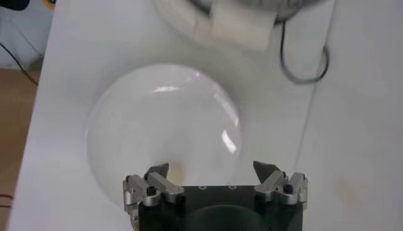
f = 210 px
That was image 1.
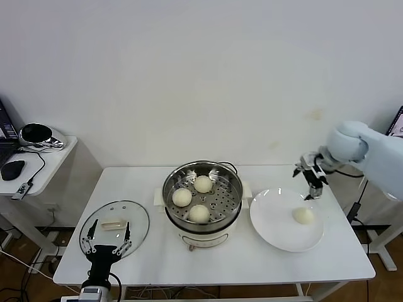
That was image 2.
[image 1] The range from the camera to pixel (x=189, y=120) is 437 millimeters.
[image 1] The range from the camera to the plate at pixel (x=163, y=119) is 422 millimeters.
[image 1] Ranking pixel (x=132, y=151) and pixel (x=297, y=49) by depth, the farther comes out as pixel (x=297, y=49).
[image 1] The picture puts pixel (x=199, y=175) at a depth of 453 millimeters.
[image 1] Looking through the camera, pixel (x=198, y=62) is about 438 millimeters away.
